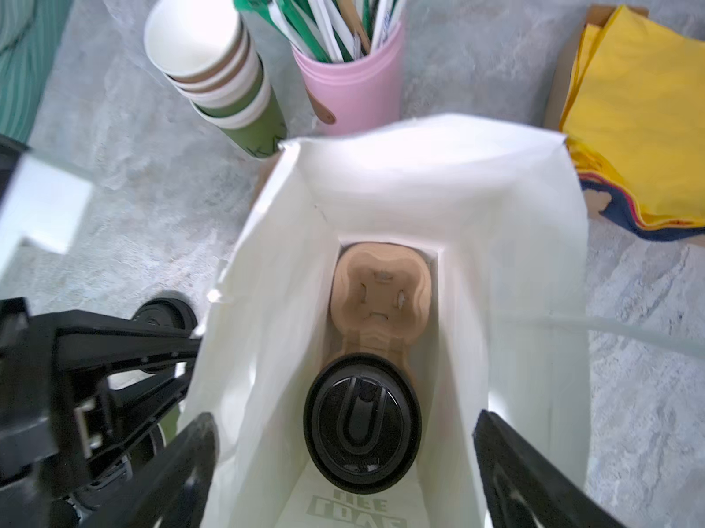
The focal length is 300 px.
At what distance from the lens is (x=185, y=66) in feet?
0.807

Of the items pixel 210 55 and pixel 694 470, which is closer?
pixel 210 55

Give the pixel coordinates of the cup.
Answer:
(362,429)

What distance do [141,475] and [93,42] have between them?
27.32 inches

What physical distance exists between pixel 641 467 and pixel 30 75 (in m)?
1.013

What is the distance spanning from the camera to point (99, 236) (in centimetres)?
42.9

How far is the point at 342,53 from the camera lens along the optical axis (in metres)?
0.281

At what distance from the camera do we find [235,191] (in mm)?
414

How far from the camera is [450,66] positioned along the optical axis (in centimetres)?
40.4

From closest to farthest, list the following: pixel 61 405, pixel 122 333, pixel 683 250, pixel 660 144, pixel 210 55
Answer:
pixel 61 405, pixel 122 333, pixel 210 55, pixel 660 144, pixel 683 250

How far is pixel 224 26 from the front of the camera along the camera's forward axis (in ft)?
0.806

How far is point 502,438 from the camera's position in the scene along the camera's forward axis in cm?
9.3

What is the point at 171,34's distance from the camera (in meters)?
0.252

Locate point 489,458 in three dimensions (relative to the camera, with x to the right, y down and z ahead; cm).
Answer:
(4.4, 5.9, 9.8)

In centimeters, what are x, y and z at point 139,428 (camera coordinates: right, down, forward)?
(-11.1, 8.0, 15.2)

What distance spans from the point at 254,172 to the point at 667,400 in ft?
1.771

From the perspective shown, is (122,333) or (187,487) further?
(122,333)

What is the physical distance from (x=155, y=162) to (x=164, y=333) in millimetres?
380
